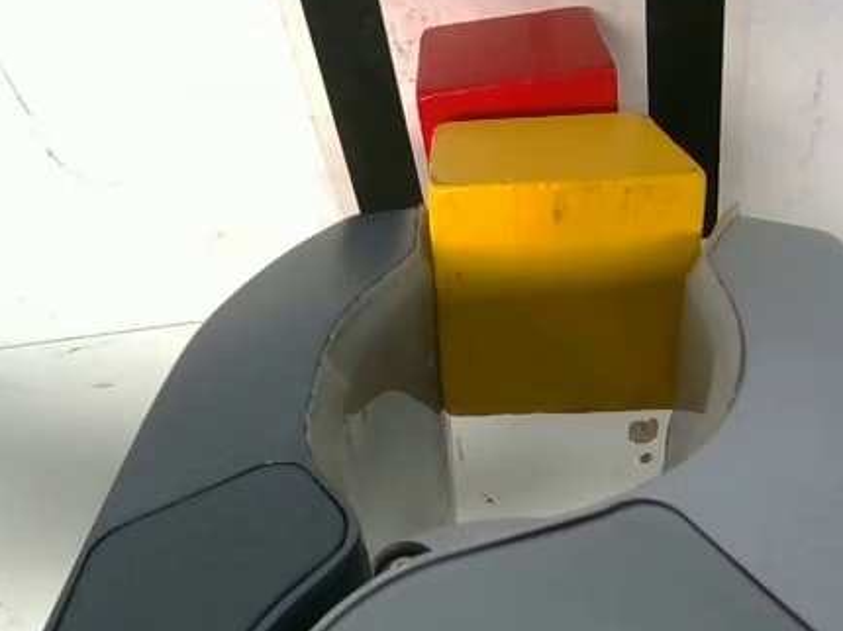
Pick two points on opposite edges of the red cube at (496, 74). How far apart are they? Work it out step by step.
True size ≈ 4.0 cm
Opposite edges: (419, 92), (608, 50)
Apparent size = √((608 - 419)² + (92 - 50)²) = 194 px
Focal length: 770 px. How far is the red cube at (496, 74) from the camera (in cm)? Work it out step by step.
Distance = focal length × true size / apparent size = 770 × 4.0 / 194 = 15.9 cm
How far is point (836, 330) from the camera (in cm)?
8.0
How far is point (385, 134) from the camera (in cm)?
20.0
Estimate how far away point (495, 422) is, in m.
0.264
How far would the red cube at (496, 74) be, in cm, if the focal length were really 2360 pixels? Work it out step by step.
Distance = focal length × true size / apparent size = 2360 × 4.0 / 194 = 48.7 cm
